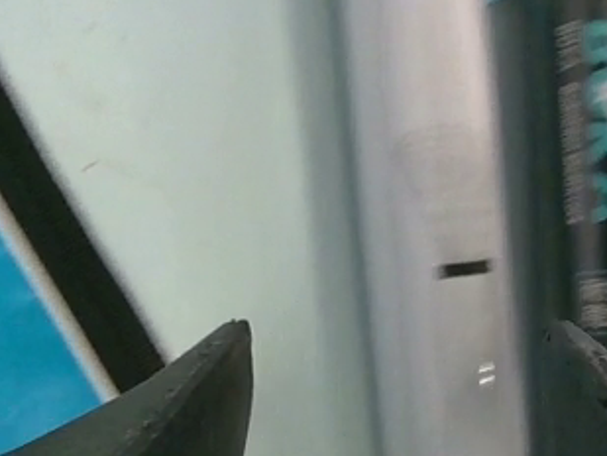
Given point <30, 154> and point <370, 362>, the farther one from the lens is point <370, 362>.
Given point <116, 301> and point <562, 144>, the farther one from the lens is point <562, 144>.
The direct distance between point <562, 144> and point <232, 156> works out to 19.2 centimeters.
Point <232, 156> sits 33.6 centimeters from the camera.
